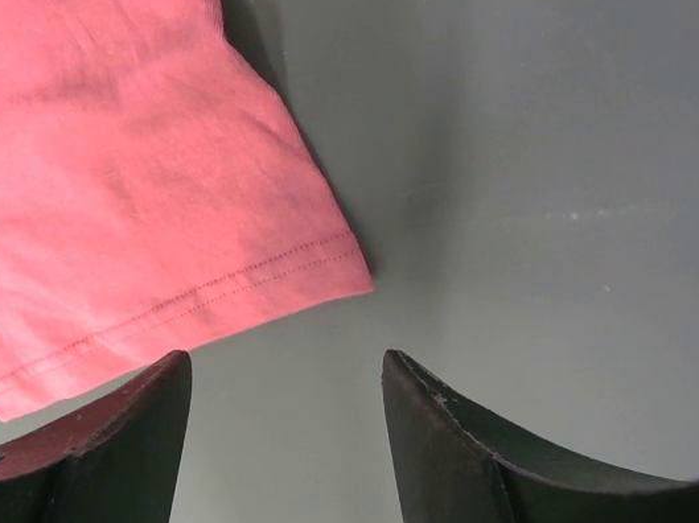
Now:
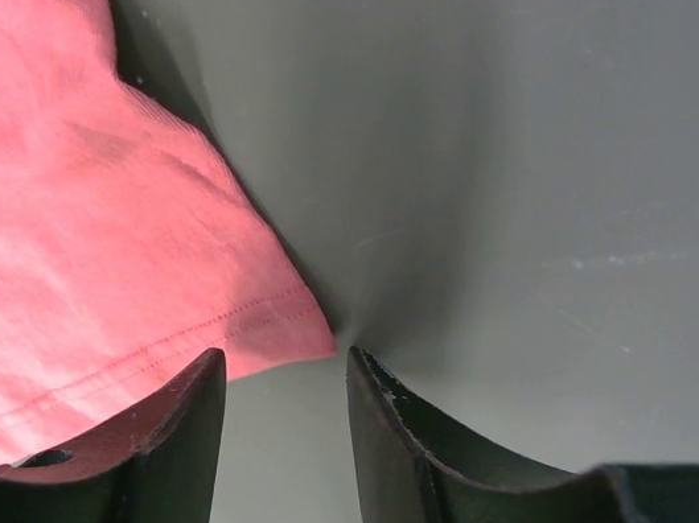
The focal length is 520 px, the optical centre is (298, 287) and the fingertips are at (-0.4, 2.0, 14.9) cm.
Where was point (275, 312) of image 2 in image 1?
[321, 254]
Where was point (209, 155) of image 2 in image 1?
[282, 114]
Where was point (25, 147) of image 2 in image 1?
[118, 98]
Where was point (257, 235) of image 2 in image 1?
[313, 186]
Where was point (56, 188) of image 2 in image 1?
[134, 138]
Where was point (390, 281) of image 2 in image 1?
[424, 228]
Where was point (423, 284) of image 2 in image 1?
[451, 230]
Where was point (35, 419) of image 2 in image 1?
[72, 362]
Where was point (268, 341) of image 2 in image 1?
[312, 281]
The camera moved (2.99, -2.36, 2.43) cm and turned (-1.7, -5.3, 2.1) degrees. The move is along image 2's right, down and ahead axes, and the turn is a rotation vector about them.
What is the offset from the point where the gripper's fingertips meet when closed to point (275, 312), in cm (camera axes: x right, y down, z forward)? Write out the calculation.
In image 1: (321, 254)
Lens distortion: small
Corrected for the turn = (321, 254) rotated by (1.7, 5.3, -2.1) degrees = (368, 236)
Parallax in x = 368 − 275 = 93 px
Pixels from centre = 368 − 298 = 70 px
Depth = (focal length × move right − pixels from centre × move ahead) ÷ parallax = (520 × 2.99 − 70 × 2.43) ÷ 93 = (1554.8 − 170.1) ÷ 93 = 1384.7 ÷ 93 = 14.9 cm
Right of the camera = (x − centre x) × depth ÷ focal length = (275 − 298) × 14.9 ÷ 520 = -0.7 cm
Down from the camera = (y − centre y) × depth ÷ focal length = (312 − 287) × 14.9 ÷ 520 = 0.7 cm
From the fingertips = (right, down, depth) − fingertips = (-0.7, 0.7, 14.9) − (-0.4, 2.0, 14.9) = (-0.3, -1.3, 0.0) cm
If I closed now, would that point be between the fingertips? maybe
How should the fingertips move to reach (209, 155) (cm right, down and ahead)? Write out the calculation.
In image 1: (282, 114)
Lens distortion: small
Corrected for the turn = (282, 114) rotated by (1.7, 5.3, -2.1) degrees = (324, 96)
Parallax in x = 324 − 209 = 115 px
Pixels from centre = 324 − 298 = 26 px
Depth = (focal length × move right − pixels from centre × move ahead) ÷ parallax = (520 × 2.99 − 26 × 2.43) ÷ 115 = (1554.8 − 63.18) ÷ 115 = 1491.62 ÷ 115 = 13.0 cm
Right of the camera = (x − centre x) × depth ÷ focal length = (209 − 298) × 13.0 ÷ 520 = -2.2 cm
Down from the camera = (y − centre y) × depth ÷ focal length = (155 − 287) × 13.0 ÷ 520 = -3.3 cm
From the fingertips = (right, down, depth) − fingertips = (-2.2, -3.3, 13.0) − (-0.4, 2.0, 14.9) = (-1.8, -5.3, -1.9) cm
If I closed now, would that point be between the fingertips? no
